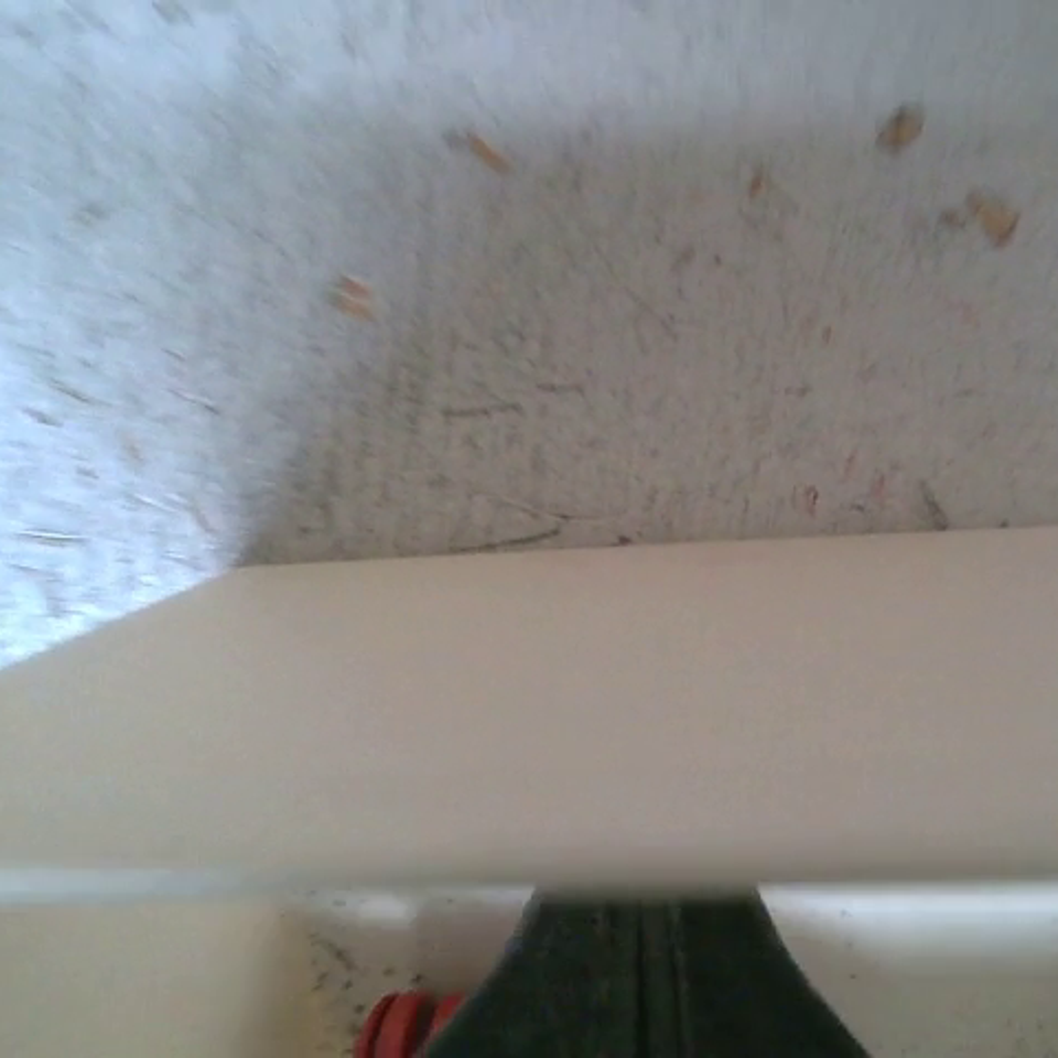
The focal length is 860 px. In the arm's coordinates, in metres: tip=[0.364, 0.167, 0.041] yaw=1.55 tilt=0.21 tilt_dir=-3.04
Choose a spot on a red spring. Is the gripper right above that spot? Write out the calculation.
Red spring: at (404, 1019)
Where the gripper would land: (636, 718)
Offset right in the image ≈ -0.034 m
Offset up in the image ≈ -0.043 m
Image right, in the arm's axes = (cos(yaw), sin(yaw)) = (cos(1.55), sin(1.55)) = (0.021, 1.000)
Image up, in the arm's axes = (-sin(yaw), cos(yaw)) = (-1.000, 0.021)
Move = offset right × image right + offset up × image up = -0.034 × (0.021, 1.000) + (-0.043) × (-1.000, 0.021) = (0.042, -0.035) m
Target = tip + move = (0.364, 0.167) + (0.042, -0.035) = (0.406, 0.132) m
Distance to move = √(0.042² + (-0.035)²) = 0.055 m
Lined up (within 0.02 m)? 0.055 ≥ 0.02, so no
